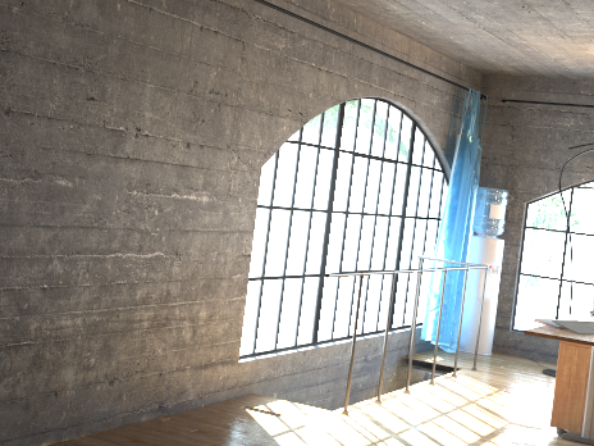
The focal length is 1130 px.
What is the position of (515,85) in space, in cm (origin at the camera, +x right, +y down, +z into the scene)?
(197, -126, 1051)

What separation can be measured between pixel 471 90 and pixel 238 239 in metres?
3.98

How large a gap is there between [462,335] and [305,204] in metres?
22.2

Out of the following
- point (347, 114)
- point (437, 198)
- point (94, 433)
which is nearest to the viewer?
point (94, 433)

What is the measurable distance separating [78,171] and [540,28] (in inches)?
151

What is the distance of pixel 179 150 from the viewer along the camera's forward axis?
19.1 ft

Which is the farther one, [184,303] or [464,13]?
[464,13]

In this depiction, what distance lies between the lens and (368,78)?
8.08 meters

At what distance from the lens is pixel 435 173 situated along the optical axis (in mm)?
28442

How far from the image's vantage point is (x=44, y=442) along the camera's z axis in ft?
16.6

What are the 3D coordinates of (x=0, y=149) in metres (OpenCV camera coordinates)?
(-1.21, -0.30, 4.52)

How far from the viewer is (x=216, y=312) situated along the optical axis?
21.1 feet

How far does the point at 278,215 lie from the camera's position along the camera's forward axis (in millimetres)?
32620

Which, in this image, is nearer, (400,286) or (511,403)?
(511,403)

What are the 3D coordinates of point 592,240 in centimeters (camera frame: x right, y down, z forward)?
(625, 35, 2493)

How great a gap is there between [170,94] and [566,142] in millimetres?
5538

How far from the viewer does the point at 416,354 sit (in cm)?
973

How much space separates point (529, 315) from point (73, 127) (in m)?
21.9

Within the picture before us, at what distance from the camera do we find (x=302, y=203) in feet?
107

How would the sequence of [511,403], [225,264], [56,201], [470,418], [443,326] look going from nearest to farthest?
[56,201], [225,264], [470,418], [511,403], [443,326]

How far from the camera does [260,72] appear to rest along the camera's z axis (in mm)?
6543

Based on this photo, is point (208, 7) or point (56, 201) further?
point (208, 7)

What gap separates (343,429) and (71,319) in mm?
1873
